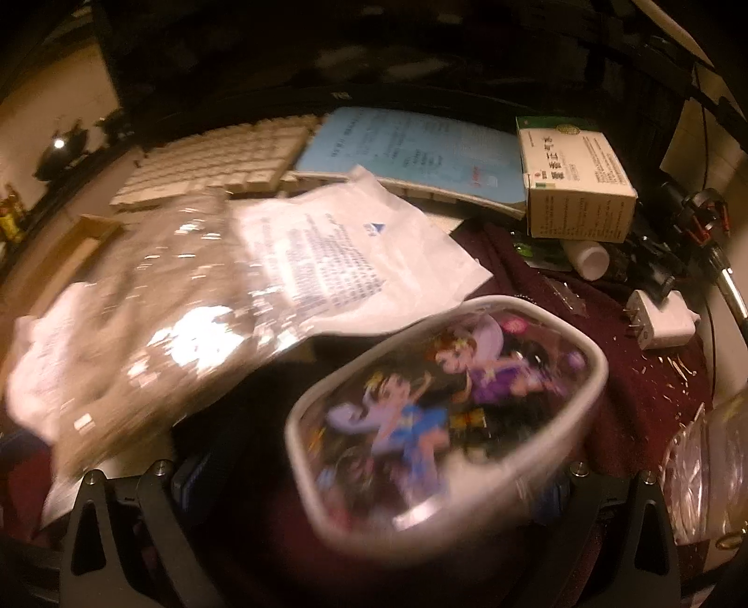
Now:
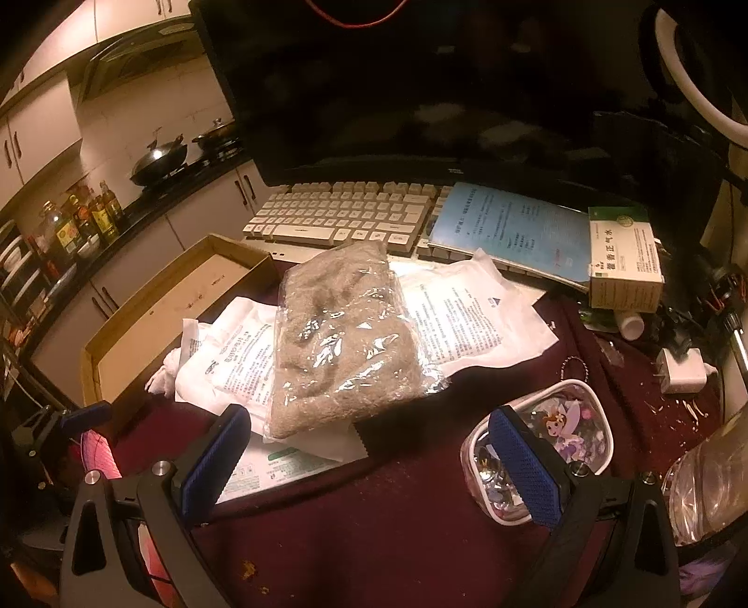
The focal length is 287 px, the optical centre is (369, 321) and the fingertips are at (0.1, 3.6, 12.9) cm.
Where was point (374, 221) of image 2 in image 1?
[236, 163]
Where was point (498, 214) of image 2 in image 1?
[391, 132]
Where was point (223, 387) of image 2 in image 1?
[38, 394]
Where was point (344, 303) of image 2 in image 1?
[154, 262]
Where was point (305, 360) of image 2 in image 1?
[96, 349]
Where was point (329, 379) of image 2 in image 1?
[120, 369]
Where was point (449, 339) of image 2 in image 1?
[288, 289]
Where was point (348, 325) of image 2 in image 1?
[154, 290]
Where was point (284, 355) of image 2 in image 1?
[78, 346]
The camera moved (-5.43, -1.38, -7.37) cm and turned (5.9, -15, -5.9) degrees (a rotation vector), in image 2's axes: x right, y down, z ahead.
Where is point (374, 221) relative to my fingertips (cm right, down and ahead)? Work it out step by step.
Match in image 1: (236, 163)
Lens distortion: too large to triangulate
Depth ≈ 33.9 cm
Right of the camera ≈ 0.6 cm
Down from the camera ≈ -12.3 cm
Offset = (right, down, depth) − fingertips = (0.6, -12.3, 33.9) − (0.1, 3.6, 12.9) = (0.5, -15.9, 21.0) cm
Would closing now pinch that exact spot? no
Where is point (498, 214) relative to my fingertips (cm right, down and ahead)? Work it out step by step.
Match in image 1: (391, 132)
Lens distortion: too large to triangulate
Depth ≈ 27.5 cm
Right of the camera ≈ 14.1 cm
Down from the camera ≈ -11.7 cm
Offset = (right, down, depth) − fingertips = (14.1, -11.7, 27.5) − (0.1, 3.6, 12.9) = (14.0, -15.3, 14.6) cm
Would closing now pinch that exact spot? no
